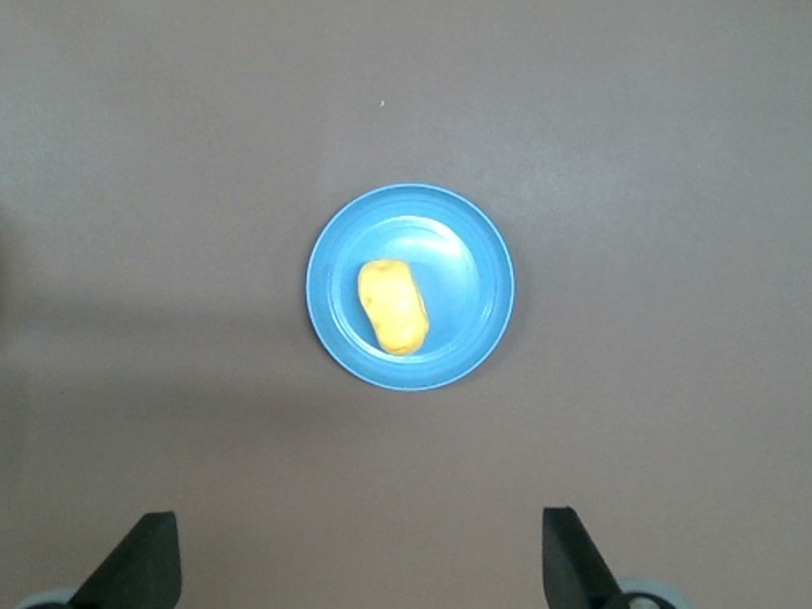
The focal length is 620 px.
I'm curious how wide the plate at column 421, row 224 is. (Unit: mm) approx. 195 mm
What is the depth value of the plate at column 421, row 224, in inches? approx. 23.3 in
